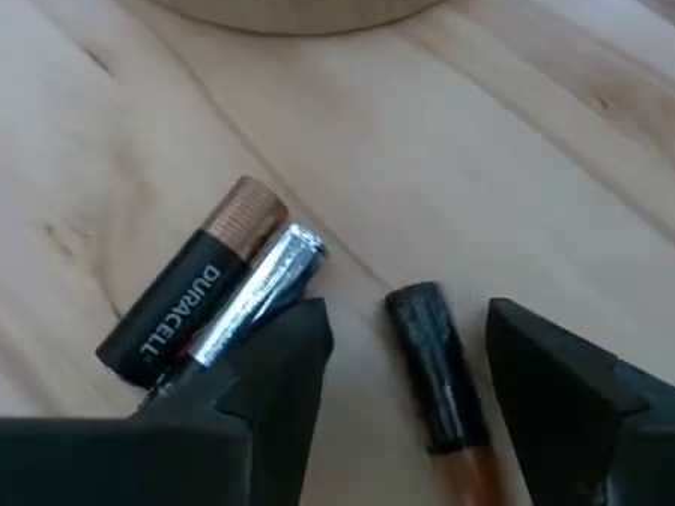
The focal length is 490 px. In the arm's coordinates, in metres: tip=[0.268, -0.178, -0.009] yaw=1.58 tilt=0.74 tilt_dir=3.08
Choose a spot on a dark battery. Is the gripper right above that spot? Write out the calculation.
Dark battery: pixel (429, 364)
Going straight down, the gripper lands at: (401, 320)
Error right in the image ≈ 0.005 m
Error up in the image ≈ -0.009 m
Image right, in the arm's axes = (cos(yaw), sin(yaw)) = (cos(1.58), sin(1.58)) = (-0.009, 1.000)
Image up, in the arm's axes = (-sin(yaw), cos(yaw)) = (-1.000, -0.009)
Move = error right * image right + error up * image up = 0.005 * (-0.009, 1.000) + (-0.009) * (-1.000, -0.009) = (0.009, 0.005) m
Target = tip + move = (0.268, -0.178) + (0.009, 0.005) = (0.277, -0.173) m
Distance to move = sqrt(0.009^2 + 0.005^2) = 0.010 m
Lined up (within 0.02 m)? 0.010 < 0.02, so yes
